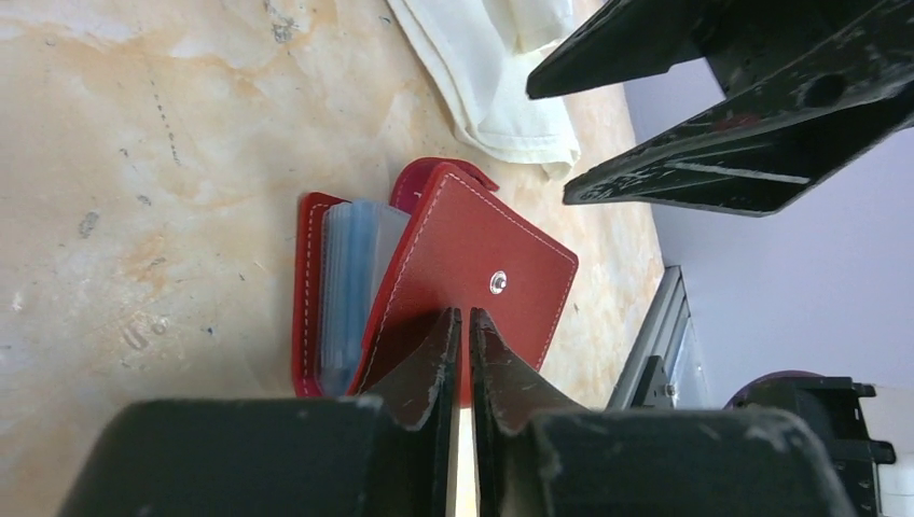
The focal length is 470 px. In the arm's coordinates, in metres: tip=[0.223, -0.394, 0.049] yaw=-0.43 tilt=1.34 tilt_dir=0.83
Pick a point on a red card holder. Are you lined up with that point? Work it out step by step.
Red card holder: pixel (478, 259)
Where the gripper would land if it went straight down: (464, 318)
Gap right in the picture ≈ 0.000 m
Gap up in the picture ≈ 0.019 m
Picture right, in the arm's axes = (cos(yaw), sin(yaw)) = (cos(-0.43), sin(-0.43)) = (0.909, -0.417)
Picture up, in the arm's axes = (-sin(yaw), cos(yaw)) = (0.417, 0.909)
Move = gap right × picture right + gap up × picture up = 0.000 × (0.909, -0.417) + 0.019 × (0.417, 0.909) = (0.008, 0.017) m
Target = tip + move = (0.223, -0.394) + (0.008, 0.017) = (0.231, -0.377) m
Distance to move = √(0.008² + 0.017²) = 0.019 m
Lined up (within 0.02 m)? 0.019 < 0.02, so yes
